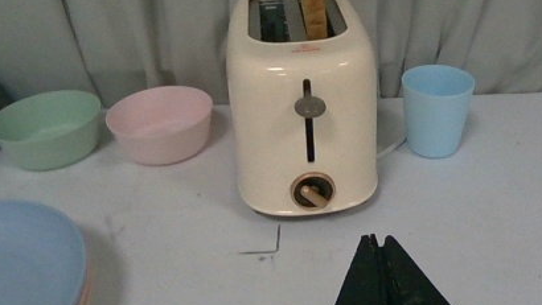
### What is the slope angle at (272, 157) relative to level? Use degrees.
Around 90 deg

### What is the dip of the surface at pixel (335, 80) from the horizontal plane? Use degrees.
Around 77 deg

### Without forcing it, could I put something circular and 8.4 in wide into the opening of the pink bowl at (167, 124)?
No

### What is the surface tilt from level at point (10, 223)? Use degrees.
Around 58 deg

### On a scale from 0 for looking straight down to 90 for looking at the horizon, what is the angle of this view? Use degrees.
Around 57 deg

